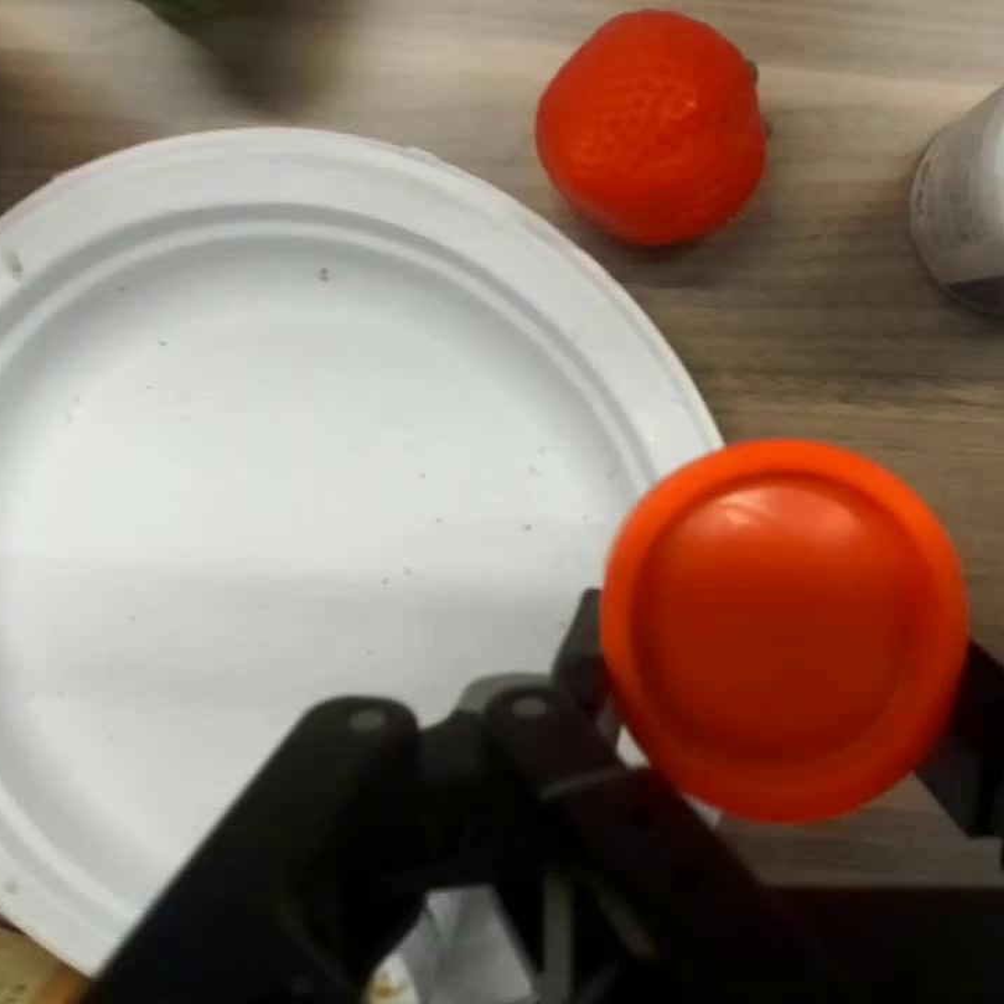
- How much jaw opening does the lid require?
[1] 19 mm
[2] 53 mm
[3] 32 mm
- 2
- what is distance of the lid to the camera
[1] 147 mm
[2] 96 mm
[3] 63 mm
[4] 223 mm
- 1
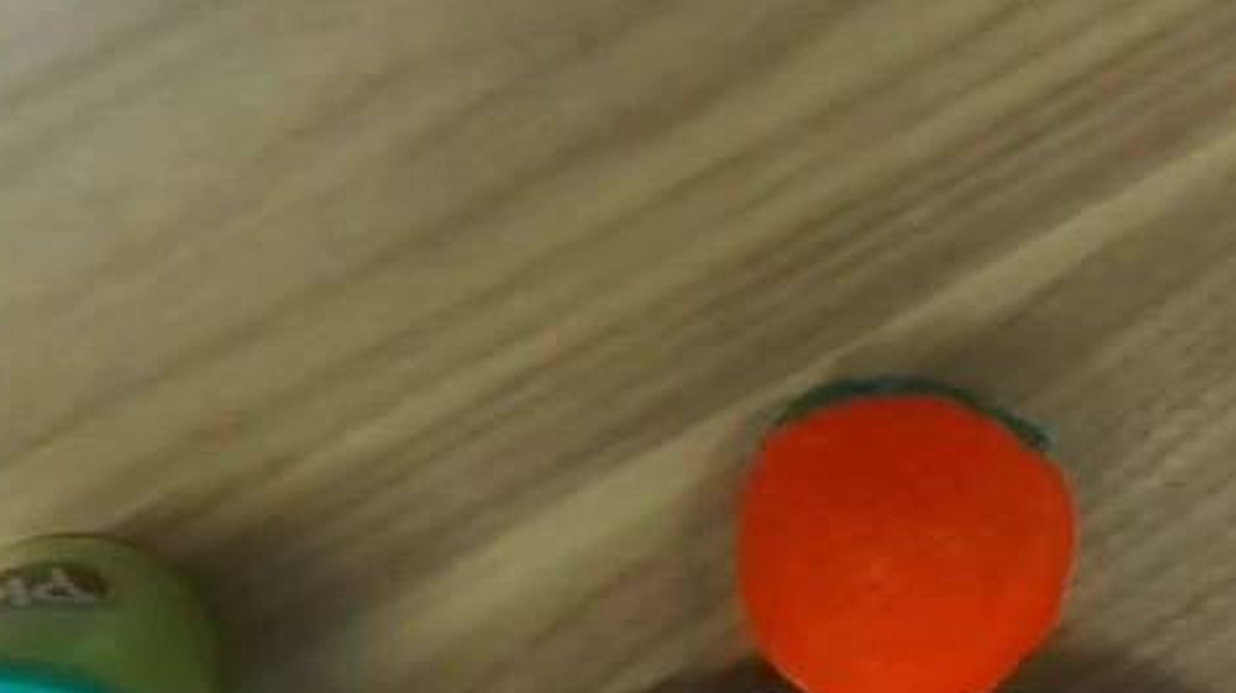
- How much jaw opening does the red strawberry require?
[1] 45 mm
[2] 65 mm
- 1
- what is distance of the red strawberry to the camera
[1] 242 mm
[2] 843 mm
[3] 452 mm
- 1
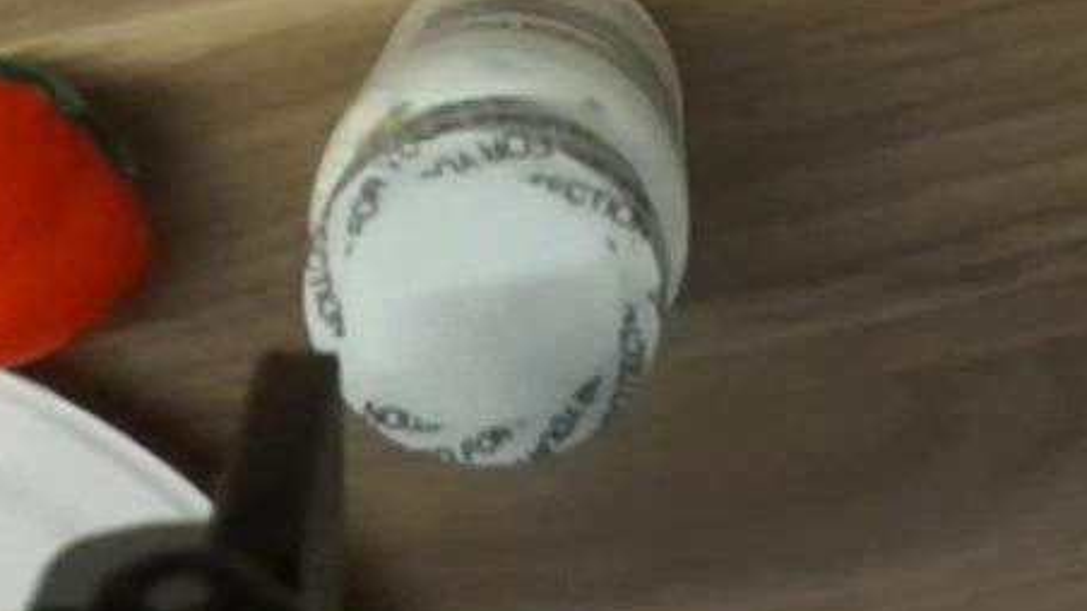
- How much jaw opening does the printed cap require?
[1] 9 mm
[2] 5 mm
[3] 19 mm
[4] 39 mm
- 4
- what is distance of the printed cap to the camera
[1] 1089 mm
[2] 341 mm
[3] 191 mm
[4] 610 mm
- 3
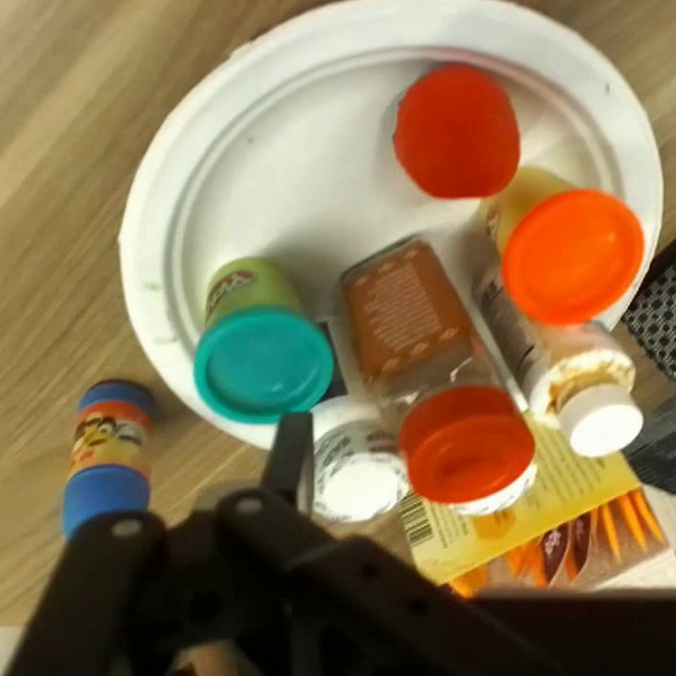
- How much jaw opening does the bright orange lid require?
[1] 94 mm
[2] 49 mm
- 2
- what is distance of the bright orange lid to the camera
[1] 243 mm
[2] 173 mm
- 1
